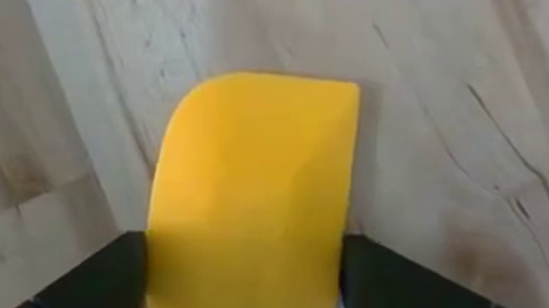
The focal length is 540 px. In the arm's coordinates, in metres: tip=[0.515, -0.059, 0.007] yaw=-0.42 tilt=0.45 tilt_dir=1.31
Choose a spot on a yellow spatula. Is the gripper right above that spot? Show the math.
Yellow spatula: at (253, 228)
Spot straight below the gripper: (245, 269)
Gap right in the image ≈ 0.002 m
Gap up in the image ≈ 0.008 m
Image right, in the arm's axes = (cos(yaw), sin(yaw)) = (cos(-0.42), sin(-0.42)) = (0.913, -0.408)
Image up, in the arm's axes = (-sin(yaw), cos(yaw)) = (0.408, 0.913)
Move = gap right × image right + gap up × image up = 0.002 × (0.913, -0.408) + 0.008 × (0.408, 0.913) = (0.005, 0.006) m
Goal = tip + move = (0.515, -0.059) + (0.005, 0.006) = (0.520, -0.053) m
Length of the move = √(0.005² + 0.006²) = 0.008 m
Lined up (within 0.02 m)? 0.008 < 0.02, so yes
